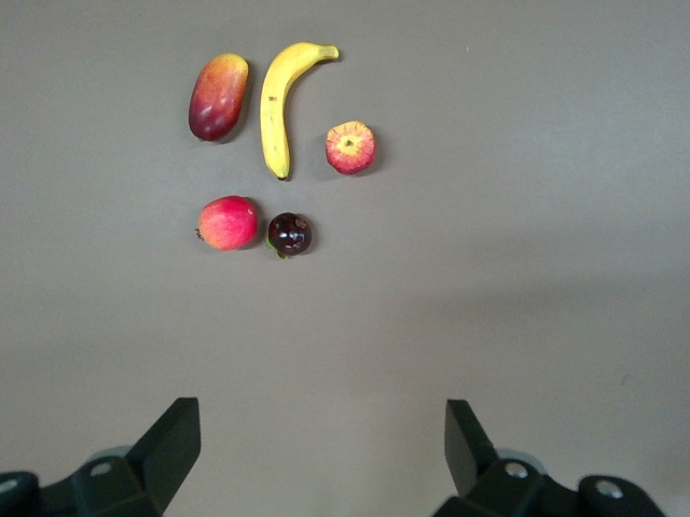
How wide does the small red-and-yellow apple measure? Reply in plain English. Around 6.5 cm across.
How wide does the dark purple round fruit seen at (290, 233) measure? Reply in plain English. Around 5.9 cm across.
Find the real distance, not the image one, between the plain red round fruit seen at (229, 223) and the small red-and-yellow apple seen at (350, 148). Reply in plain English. approx 19.0 cm
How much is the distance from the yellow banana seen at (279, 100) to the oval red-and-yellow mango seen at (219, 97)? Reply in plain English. It's about 7.9 cm.
